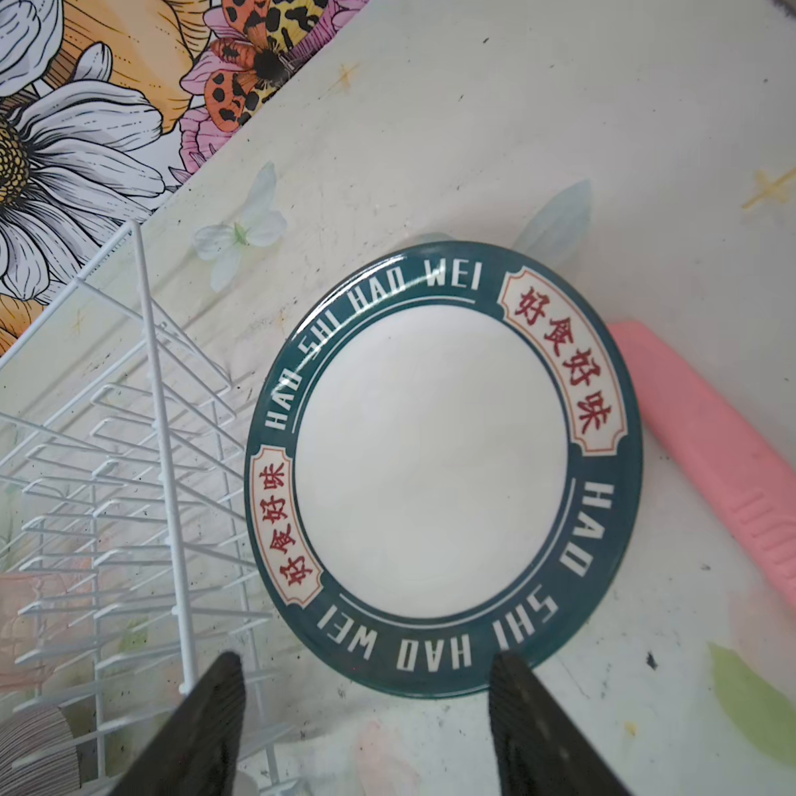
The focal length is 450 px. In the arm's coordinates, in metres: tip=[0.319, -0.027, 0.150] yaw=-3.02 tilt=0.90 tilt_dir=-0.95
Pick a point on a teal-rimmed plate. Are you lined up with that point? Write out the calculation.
Teal-rimmed plate: at (444, 468)
Where the gripper would land if it went straight down: (500, 620)
Offset right in the picture ≈ -0.025 m
Offset up in the picture ≈ 0.064 m
Picture right, in the arm's axes = (cos(yaw), sin(yaw)) = (cos(-3.02), sin(-3.02)) = (-0.993, -0.121)
Picture up, in the arm's axes = (-sin(yaw), cos(yaw)) = (0.121, -0.993)
Move = offset right × picture right + offset up × picture up = -0.025 × (-0.993, -0.121) + 0.064 × (0.121, -0.993) = (0.033, -0.061) m
Goal = tip + move = (0.319, -0.027) + (0.033, -0.061) = (0.352, -0.088) m
Distance to move = √(0.033² + (-0.061)²) = 0.069 m
Lined up (within 0.02 m)? 0.069 ≥ 0.02, so no
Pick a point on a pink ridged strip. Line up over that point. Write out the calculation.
Pink ridged strip: at (775, 510)
Where the gripper would land if it went straight down: (500, 620)
Offset right in the picture ≈ 0.099 m
Offset up in the picture ≈ 0.037 m
Picture right, in the arm's axes = (cos(yaw), sin(yaw)) = (cos(-3.02), sin(-3.02)) = (-0.993, -0.121)
Picture up, in the arm's axes = (-sin(yaw), cos(yaw)) = (0.121, -0.993)
Move = offset right × picture right + offset up × picture up = 0.099 × (-0.993, -0.121) + 0.037 × (0.121, -0.993) = (-0.094, -0.049) m
Goal = tip + move = (0.319, -0.027) + (-0.094, -0.049) = (0.225, -0.076) m
Distance to move = √((-0.094)² + (-0.049)²) = 0.106 m
Already lined up (within 0.02 m)? 0.106 ≥ 0.02, so no
